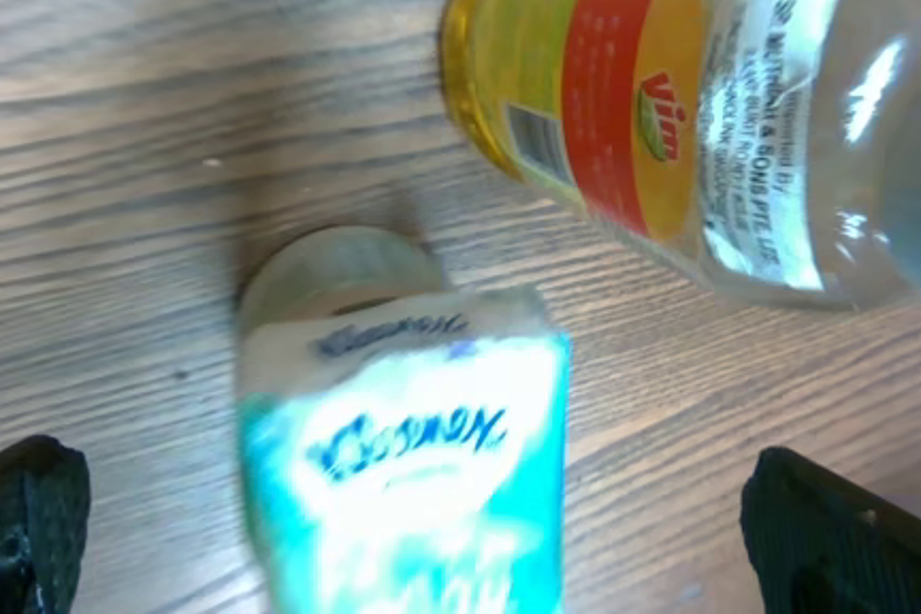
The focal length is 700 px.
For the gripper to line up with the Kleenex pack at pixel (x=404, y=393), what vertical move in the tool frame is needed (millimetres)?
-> Up by 7 mm.
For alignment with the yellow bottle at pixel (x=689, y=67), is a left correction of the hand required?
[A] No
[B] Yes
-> [A] No
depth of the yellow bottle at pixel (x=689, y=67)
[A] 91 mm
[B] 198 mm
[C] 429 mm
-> [A] 91 mm
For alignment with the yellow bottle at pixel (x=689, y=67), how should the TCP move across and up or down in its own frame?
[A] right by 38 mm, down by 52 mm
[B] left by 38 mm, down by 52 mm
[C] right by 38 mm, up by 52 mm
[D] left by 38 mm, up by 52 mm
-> [C] right by 38 mm, up by 52 mm
